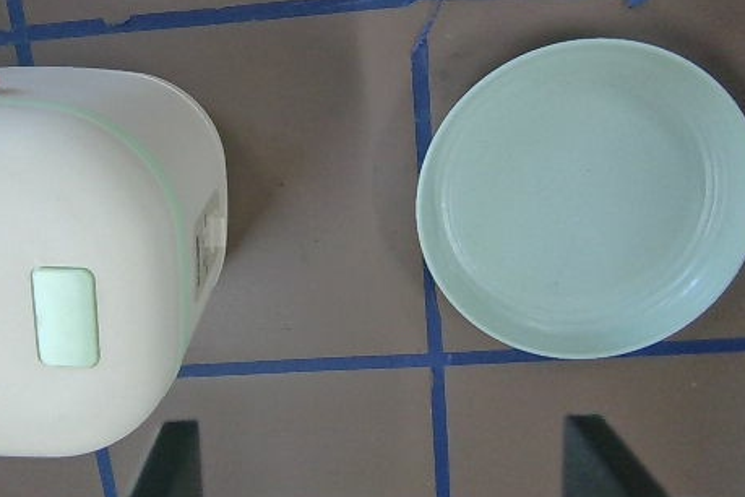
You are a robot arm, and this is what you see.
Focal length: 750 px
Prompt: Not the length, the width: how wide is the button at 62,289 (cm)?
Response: 2.6 cm

